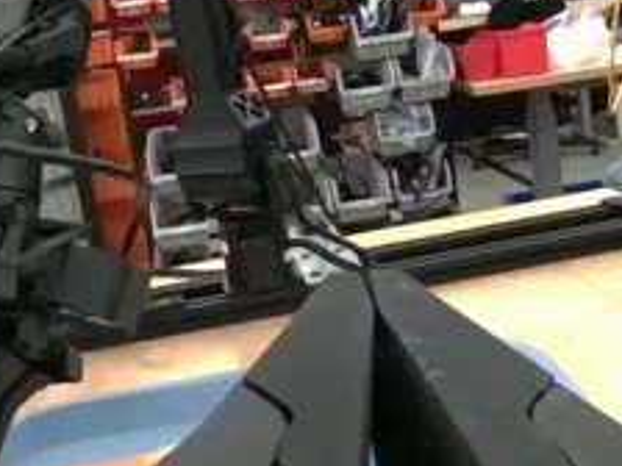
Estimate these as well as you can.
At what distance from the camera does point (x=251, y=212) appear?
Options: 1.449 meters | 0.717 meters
0.717 meters
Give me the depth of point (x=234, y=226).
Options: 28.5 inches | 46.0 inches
28.5 inches
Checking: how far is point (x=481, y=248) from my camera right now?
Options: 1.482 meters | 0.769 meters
0.769 meters
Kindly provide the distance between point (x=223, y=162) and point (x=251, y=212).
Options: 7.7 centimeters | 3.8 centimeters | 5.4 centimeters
5.4 centimeters
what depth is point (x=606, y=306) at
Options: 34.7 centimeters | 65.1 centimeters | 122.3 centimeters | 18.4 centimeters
65.1 centimeters
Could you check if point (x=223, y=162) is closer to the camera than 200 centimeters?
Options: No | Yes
Yes
